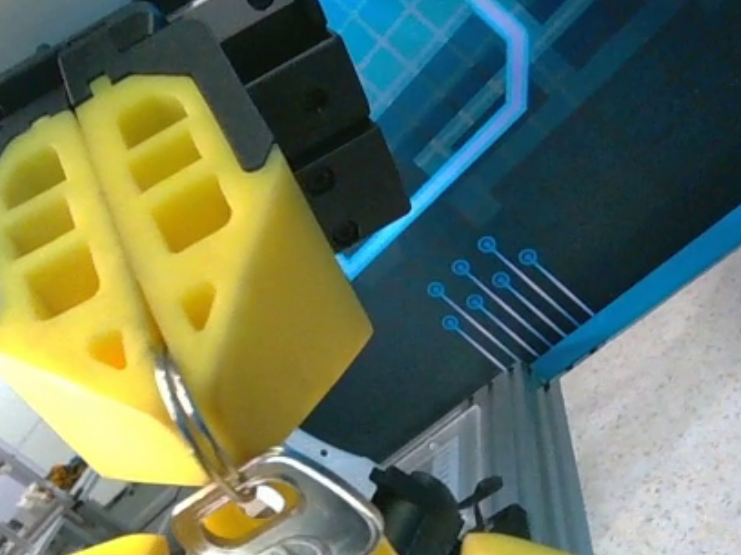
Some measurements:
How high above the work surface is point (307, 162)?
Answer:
Its height is 0.343 m.
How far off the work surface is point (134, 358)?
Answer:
It's 0.347 m up.
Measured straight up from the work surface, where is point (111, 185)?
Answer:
Its height is 0.364 m.
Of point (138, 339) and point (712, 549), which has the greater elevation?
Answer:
Point (138, 339) is higher.
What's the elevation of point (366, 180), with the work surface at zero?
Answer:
Its height is 0.330 m.
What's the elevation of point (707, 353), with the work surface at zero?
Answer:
It's 0.000 m up.
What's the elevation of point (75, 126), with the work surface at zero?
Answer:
Its height is 0.376 m.
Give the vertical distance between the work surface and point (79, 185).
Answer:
It's 0.368 m up.
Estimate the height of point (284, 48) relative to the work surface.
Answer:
It's 0.362 m up.
